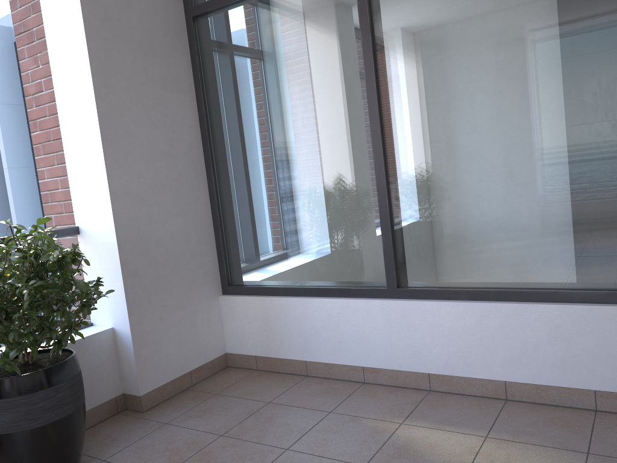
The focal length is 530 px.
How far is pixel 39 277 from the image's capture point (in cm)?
229

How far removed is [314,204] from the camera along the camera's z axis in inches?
126

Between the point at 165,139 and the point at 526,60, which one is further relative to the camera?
the point at 165,139

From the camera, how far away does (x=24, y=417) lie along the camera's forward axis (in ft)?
7.32

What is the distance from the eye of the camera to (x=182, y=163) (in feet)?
11.2

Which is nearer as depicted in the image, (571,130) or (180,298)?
(571,130)

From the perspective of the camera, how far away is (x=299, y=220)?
329 centimetres

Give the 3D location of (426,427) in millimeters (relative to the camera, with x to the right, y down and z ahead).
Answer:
(553, 921, 2510)

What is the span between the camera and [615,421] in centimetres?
236

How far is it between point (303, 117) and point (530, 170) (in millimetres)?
1306

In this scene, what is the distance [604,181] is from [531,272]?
0.53 metres

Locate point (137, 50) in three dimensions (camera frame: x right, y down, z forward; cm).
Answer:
(-101, -107, 316)

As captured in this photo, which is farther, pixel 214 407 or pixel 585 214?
pixel 214 407

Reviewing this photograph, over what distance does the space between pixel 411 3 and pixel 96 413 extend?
278 centimetres

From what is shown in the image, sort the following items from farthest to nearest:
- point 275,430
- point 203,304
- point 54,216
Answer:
point 203,304
point 54,216
point 275,430

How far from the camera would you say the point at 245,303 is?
353 cm

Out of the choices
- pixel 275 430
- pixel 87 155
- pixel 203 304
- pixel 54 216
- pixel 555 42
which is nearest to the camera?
pixel 555 42

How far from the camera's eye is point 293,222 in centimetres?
331

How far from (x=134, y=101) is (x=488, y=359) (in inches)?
95.5

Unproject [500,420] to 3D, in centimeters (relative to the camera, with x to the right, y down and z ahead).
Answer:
(90, 88, 250)

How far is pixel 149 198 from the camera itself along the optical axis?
10.4 feet

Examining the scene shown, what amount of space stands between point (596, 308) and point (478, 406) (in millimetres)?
735

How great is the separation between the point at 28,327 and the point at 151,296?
34.5 inches
